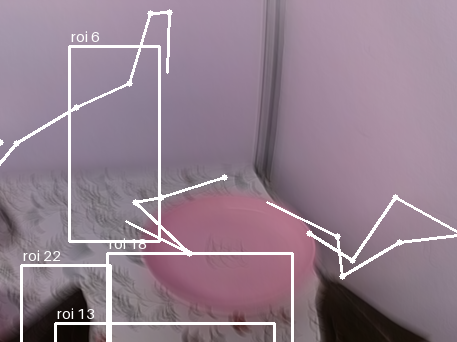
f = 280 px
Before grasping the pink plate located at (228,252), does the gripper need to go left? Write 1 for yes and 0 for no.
0
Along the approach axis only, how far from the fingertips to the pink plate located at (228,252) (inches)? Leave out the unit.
6.9
